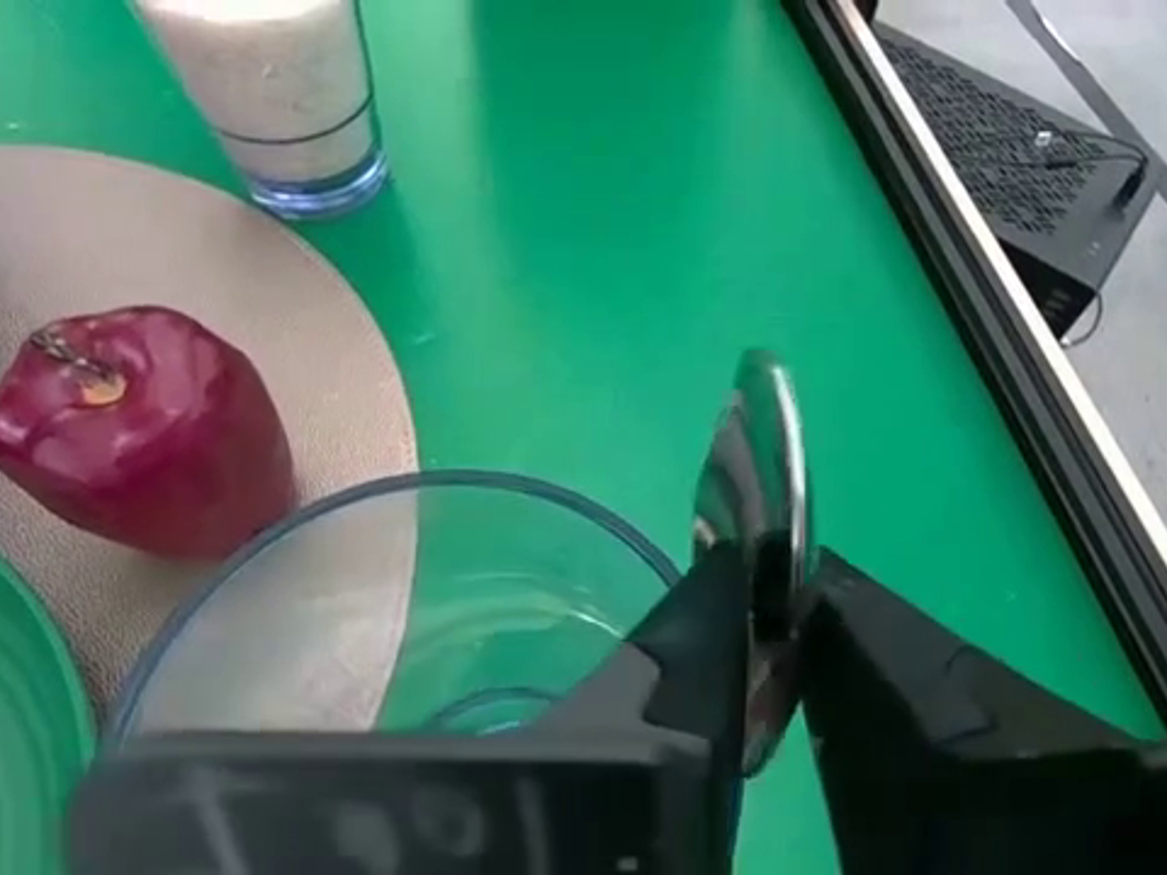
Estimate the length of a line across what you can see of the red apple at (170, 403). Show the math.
True size ≈ 6.4 cm
Edges: (86, 532), (216, 335)
Size in the image = √((216 - 86)² + (532 - 335)²) = 236 px
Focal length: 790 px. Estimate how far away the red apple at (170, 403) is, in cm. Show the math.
Depth = focal length · true size / size in the image = 790 · 6.4 / 236 = 21.4 cm
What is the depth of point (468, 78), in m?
0.404
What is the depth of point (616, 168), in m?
0.381
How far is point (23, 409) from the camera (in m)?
0.202
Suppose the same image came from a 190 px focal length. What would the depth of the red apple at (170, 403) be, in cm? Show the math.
Depth = focal length · true size / size in the image = 190 · 6.4 / 236 = 5.2 cm
